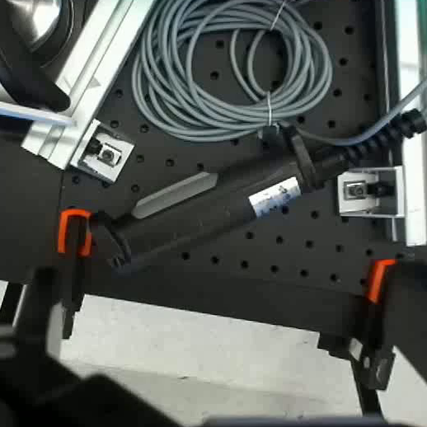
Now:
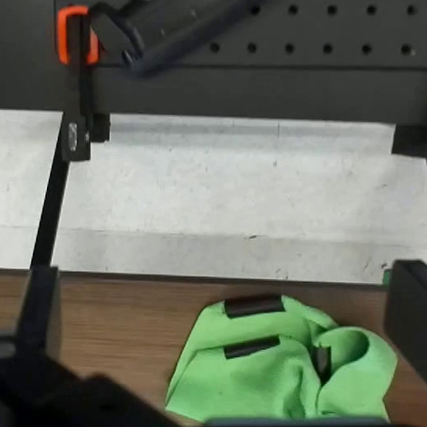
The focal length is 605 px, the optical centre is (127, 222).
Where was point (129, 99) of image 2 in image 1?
[111, 286]
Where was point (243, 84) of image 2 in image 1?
[205, 286]
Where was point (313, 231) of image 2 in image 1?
[241, 377]
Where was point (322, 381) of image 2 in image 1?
out of view
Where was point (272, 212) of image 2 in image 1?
[205, 355]
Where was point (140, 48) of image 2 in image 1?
[128, 254]
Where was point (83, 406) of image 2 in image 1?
on the gripper
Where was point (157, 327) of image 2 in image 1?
out of view
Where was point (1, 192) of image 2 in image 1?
out of view
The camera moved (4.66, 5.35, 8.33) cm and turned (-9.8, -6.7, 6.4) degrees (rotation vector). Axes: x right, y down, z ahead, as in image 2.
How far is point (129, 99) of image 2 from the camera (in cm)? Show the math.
Match in image 1: (111, 286)
Lens distortion: small
With the camera's turn undone = (111, 286) rotated by (9.8, 6.7, -6.4) degrees = (183, 180)
Disparity in y = 180 - 99 = 81 px
Pixels from centre = 180 - 222 = -42 px
Depth = (focal length · move down - pixels from centre · move ahead) / disparity = (605 · 5.35 - (-42) · 8.33) / 81 = (3236.75 - (-349.86)) / 81 = 3586.61 / 81 = 44.3 cm
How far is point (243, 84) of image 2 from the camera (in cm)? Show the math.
Match in image 1: (205, 286)
Lens distortion: small
With the camera's turn undone = (205, 286) rotated by (9.8, 6.7, -6.4) degrees = (279, 169)
Disparity in y = 169 - 84 = 85 px
Pixels from centre = 169 - 222 = -53 px
Depth = (focal length · move down - pixels from centre · move ahead) / disparity = (605 · 5.35 - (-53) · 8.33) / 85 = (3236.75 - (-441.49)) / 85 = 3678.24 / 85 = 43.3 cm
